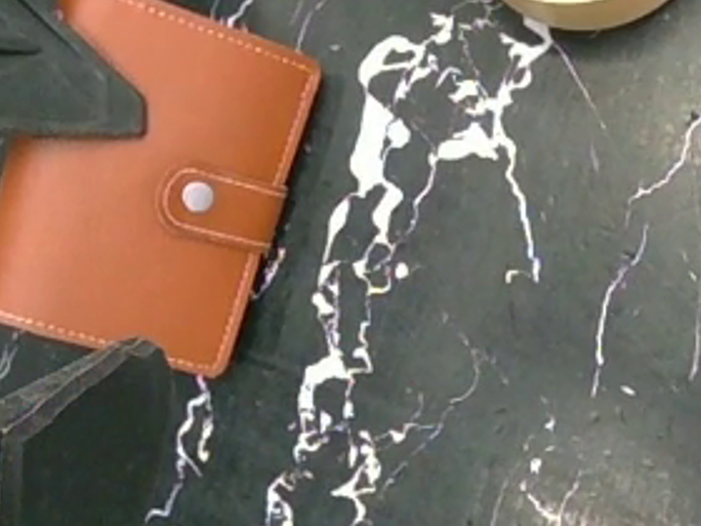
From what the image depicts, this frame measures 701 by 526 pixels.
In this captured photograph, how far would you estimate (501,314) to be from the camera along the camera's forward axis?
33.4 centimetres

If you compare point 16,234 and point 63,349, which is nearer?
point 16,234

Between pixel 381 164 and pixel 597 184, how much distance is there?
70mm

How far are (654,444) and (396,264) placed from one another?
3.84 inches

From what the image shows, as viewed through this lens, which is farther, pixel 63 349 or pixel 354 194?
pixel 63 349

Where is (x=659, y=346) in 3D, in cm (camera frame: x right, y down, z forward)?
(9.3, 2.5, 31.6)

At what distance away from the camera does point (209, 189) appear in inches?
13.34

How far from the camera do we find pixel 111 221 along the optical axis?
0.334 m

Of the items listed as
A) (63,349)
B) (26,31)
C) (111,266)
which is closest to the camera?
(26,31)

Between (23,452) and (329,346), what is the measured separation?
0.245 meters

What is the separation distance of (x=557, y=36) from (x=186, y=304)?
141 millimetres

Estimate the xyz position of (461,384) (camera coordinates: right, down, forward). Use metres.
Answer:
(0.035, 0.038, 0.337)

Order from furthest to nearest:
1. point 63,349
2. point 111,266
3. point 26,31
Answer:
point 63,349, point 111,266, point 26,31

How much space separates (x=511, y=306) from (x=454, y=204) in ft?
0.122

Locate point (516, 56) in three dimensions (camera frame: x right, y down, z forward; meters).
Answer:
(0.053, -0.065, 0.335)

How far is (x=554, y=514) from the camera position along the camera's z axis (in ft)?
1.068

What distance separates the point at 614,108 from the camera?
0.323 meters

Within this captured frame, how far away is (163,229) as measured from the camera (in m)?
0.338

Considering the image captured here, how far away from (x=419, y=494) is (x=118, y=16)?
0.555 ft

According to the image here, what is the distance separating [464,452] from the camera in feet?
1.103

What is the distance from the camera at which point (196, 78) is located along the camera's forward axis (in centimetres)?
33.6

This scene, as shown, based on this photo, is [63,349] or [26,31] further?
[63,349]

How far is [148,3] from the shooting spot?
1.081 feet
